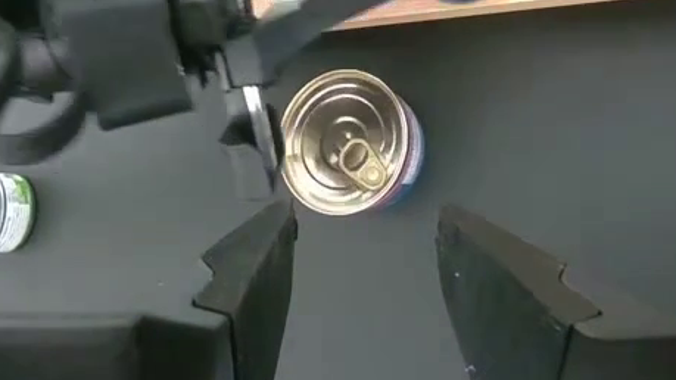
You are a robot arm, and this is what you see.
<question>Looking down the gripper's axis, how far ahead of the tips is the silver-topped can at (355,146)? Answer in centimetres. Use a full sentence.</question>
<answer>The silver-topped can at (355,146) lies ahead of the gripper tips, along the gripper axis, by 15.7 cm.</answer>
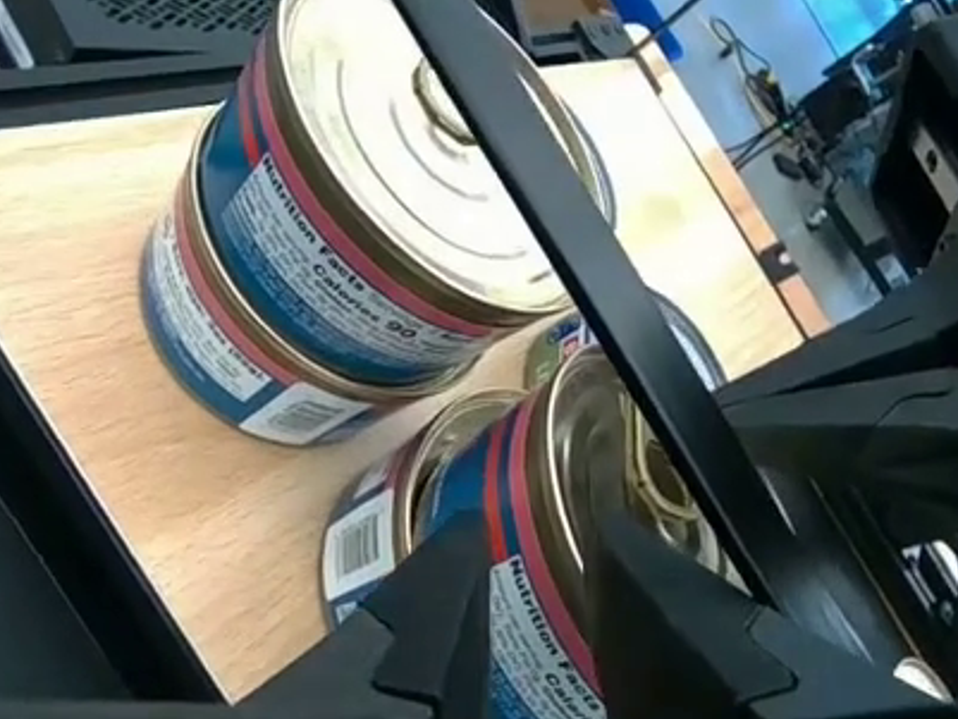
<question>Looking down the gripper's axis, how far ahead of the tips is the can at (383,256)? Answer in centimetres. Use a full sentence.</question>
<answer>The can at (383,256) lies ahead of the gripper tips, along the gripper axis, by 4.1 cm.</answer>
